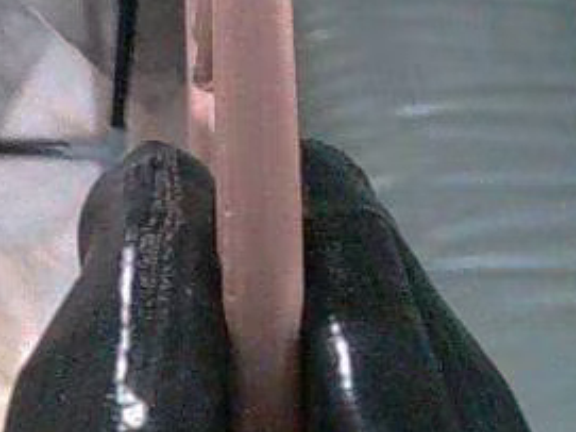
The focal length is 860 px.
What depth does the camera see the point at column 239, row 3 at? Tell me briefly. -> From the lens, the point at column 239, row 3 is about 6.9 cm away.
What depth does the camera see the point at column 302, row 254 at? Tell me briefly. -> From the lens, the point at column 302, row 254 is about 6.9 cm away.
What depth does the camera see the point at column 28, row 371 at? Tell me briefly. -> From the lens, the point at column 28, row 371 is about 6.2 cm away.
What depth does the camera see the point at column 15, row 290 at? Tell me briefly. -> From the lens, the point at column 15, row 290 is about 72.7 cm away.
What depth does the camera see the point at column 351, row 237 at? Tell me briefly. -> From the lens, the point at column 351, row 237 is about 7.0 cm away.
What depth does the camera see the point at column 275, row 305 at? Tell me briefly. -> From the lens, the point at column 275, row 305 is about 6.6 cm away.
